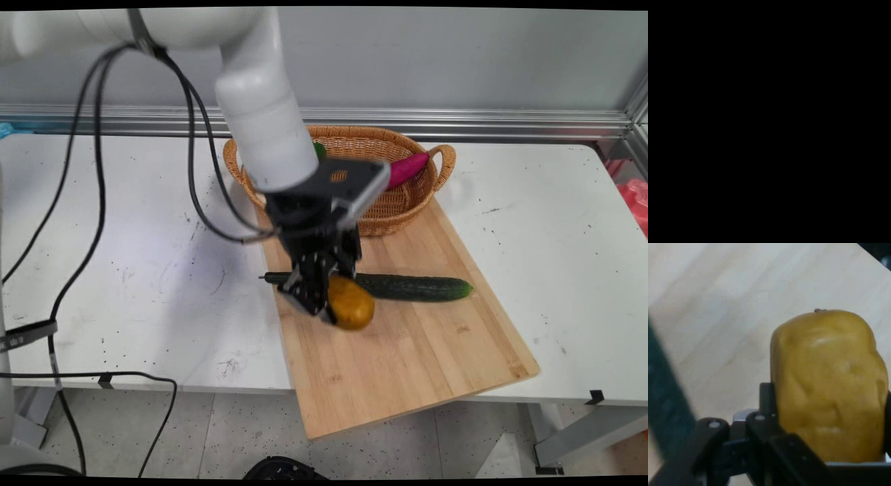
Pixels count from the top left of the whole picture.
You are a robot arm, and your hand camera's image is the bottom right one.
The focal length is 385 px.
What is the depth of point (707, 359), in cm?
30.5
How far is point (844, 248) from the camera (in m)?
0.320
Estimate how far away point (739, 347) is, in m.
0.307
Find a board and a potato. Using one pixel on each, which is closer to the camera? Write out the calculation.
Board: at (726, 275), depth: about 31.3 cm
Potato: at (829, 381), depth: about 15.3 cm
Comparison: 15.3 < 31.3
Answer: potato
